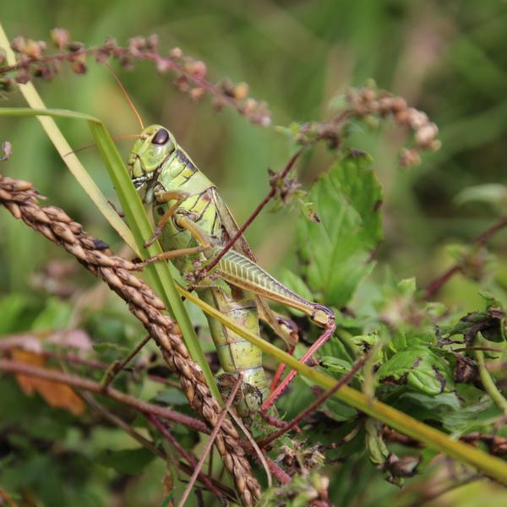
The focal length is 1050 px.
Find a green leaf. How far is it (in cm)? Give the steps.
Location: (341, 230)
Edges: (328, 304), (355, 152)
Size in pixels = sqrt((355 - 328)**2 + (304 - 152)**2) = 154 px
Real size ~ 2.2 cm
Distance from the camera = focal length * real size / size in pixels = 1050 * 2.2 / 154 = 15.0 cm
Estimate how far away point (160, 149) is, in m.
0.151
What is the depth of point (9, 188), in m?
0.120
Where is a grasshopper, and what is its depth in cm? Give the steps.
Location: (201, 244)
Edges: (143, 130), (277, 394)
Size in pixels = sqrt((277 - 143)**2 + (394 - 130)**2) = 296 px
Real size ~ 4.1 cm
Distance from the camera = focal length * real size / size in pixels = 1050 * 4.1 / 296 = 14.5 cm
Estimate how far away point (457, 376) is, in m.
0.124
